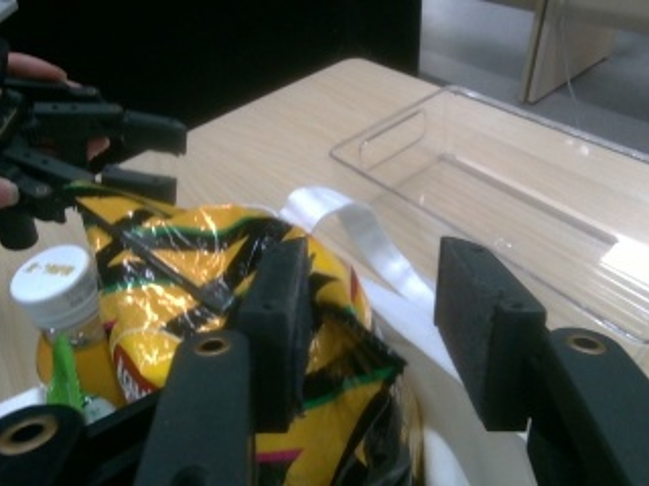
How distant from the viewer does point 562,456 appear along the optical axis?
0.06m

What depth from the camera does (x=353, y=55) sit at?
1561 mm

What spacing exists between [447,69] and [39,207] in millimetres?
2020

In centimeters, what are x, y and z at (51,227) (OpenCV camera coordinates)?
(-28.5, -1.6, 46.6)

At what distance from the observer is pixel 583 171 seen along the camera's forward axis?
16.62 inches

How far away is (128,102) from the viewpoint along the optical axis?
119.4 cm

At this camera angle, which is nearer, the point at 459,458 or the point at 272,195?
the point at 459,458

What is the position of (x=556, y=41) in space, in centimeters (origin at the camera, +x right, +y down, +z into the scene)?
(84.0, -73.0, 156.7)

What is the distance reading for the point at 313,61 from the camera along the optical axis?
4.890ft

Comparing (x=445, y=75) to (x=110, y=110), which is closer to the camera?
(x=110, y=110)

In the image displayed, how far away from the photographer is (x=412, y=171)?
18.02 inches

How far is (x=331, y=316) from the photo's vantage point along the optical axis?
0.11 meters

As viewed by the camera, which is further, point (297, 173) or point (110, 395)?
point (297, 173)

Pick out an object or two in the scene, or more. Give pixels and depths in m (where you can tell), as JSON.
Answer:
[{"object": "white cap", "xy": [57, 290], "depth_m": 0.161}, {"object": "clear plastic tray", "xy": [556, 193]}]

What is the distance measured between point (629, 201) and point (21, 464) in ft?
1.50

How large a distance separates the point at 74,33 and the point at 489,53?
1.71m

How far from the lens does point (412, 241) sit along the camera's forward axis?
38.7cm

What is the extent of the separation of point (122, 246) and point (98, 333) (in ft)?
0.14
